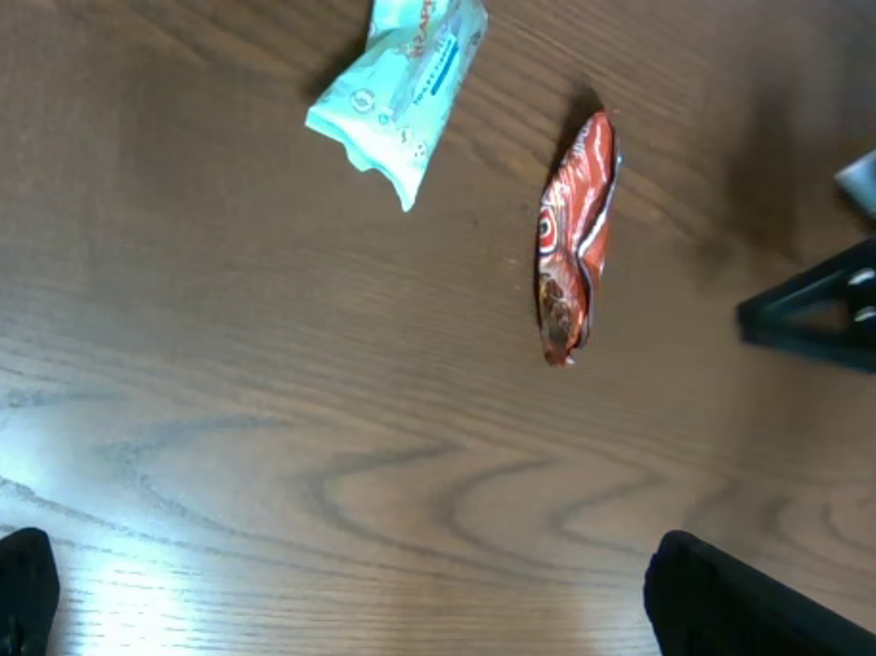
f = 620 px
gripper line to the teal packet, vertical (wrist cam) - 0.038 m up.
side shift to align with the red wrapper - 0.148 m to the right.
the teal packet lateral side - Right.
